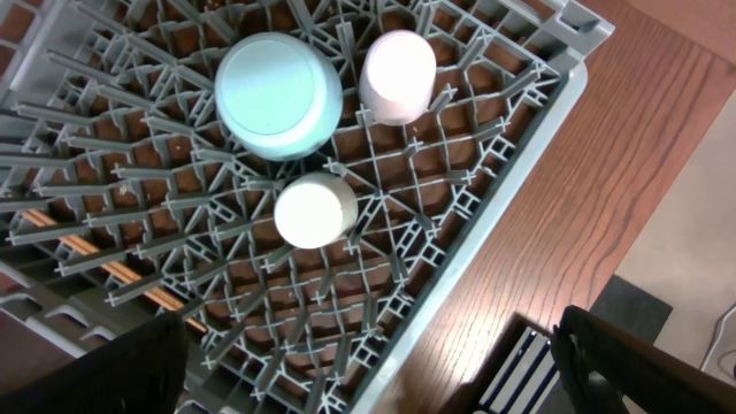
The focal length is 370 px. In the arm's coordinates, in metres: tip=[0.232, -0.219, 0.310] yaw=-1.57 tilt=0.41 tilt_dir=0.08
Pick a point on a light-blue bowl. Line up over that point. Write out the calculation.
Light-blue bowl: pixel (277, 81)
Spot straight below the gripper: (376, 230)
Gap right in the image ≈ -0.084 m
Gap up in the image ≈ 0.135 m
Image right, in the arm's axes = (cos(yaw), sin(yaw)) = (cos(-1.57), sin(-1.57)) = (0.001, -1.000)
Image up, in the arm's axes = (-sin(yaw), cos(yaw)) = (1.000, 0.001)
Move = gap right × image right + gap up × image up = -0.084 × (0.001, -1.000) + 0.135 × (1.000, 0.001) = (0.135, 0.084) m
Target = tip + move = (0.232, -0.219) + (0.135, 0.084) = (0.367, -0.135) m
Length of the move = √(0.135² + 0.084²) = 0.159 m
Lined up before moving (within 0.02 m)? 0.159 ≥ 0.02, so no
